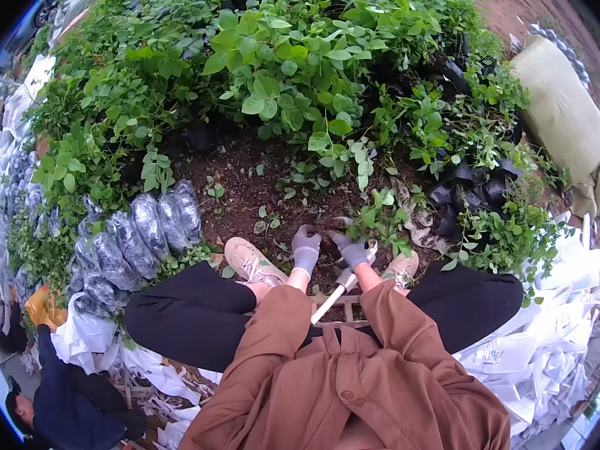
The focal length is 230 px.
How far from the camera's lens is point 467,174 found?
548 mm

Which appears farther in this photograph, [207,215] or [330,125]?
[207,215]

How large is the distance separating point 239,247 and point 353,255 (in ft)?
1.05

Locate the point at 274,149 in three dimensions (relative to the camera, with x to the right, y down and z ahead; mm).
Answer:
(-81, -237, 689)

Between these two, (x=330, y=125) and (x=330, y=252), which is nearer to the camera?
(x=330, y=125)

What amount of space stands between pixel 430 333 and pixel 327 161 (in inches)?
18.03

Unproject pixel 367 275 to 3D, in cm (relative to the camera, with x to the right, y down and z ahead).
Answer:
(15.3, 11.4, 50.2)

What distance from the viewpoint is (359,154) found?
1.753 ft

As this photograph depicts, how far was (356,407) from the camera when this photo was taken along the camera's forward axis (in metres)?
0.17

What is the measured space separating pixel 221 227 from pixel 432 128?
634mm

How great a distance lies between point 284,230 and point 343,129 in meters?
0.36

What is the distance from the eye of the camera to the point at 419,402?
0.16 meters

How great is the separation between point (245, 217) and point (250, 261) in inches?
5.25

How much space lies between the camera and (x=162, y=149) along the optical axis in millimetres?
654

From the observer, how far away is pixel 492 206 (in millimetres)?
556

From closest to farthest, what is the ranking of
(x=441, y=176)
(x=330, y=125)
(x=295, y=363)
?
(x=295, y=363), (x=330, y=125), (x=441, y=176)

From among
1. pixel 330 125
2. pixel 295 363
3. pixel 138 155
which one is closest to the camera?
pixel 295 363

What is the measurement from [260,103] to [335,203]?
0.40 m

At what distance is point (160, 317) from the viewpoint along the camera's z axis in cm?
32.8

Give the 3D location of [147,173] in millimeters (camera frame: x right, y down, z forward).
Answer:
(-401, -138, 499)

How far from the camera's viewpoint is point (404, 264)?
0.66 m

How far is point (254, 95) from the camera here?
34.8cm
